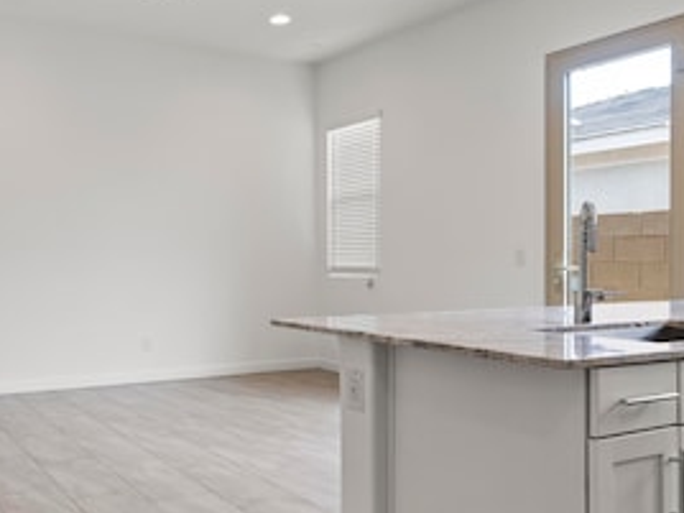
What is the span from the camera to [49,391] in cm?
554

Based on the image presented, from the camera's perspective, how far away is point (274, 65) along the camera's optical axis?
7030 millimetres

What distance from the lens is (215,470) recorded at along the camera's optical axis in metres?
3.76

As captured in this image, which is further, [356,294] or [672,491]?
[356,294]

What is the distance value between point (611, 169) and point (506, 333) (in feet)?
9.63

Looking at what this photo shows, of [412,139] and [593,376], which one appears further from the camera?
[412,139]

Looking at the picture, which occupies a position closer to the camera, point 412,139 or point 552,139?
point 552,139

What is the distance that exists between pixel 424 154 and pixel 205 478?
336 cm

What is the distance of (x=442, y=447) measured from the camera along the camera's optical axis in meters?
2.07

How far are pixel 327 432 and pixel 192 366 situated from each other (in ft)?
7.28

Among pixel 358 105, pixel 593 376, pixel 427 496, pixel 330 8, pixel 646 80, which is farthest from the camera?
pixel 358 105

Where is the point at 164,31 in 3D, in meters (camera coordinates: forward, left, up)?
(6.03, 1.51, 1.89)

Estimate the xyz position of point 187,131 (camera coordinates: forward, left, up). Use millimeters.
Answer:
(6459, 1408, 1120)

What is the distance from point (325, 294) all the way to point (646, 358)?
545 cm

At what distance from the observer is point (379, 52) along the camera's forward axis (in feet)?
21.4

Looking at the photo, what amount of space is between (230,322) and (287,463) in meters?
2.92

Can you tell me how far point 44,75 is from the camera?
18.4 ft

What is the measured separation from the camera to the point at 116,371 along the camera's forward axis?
19.7 feet

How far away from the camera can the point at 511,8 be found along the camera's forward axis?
5.40 meters

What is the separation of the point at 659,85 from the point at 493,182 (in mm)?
1216

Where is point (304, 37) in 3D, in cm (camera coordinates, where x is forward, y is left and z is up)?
(637, 36, 187)

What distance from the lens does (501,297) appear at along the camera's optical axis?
546cm

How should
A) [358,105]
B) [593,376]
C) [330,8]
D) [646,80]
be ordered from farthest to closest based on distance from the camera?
[358,105] → [330,8] → [646,80] → [593,376]
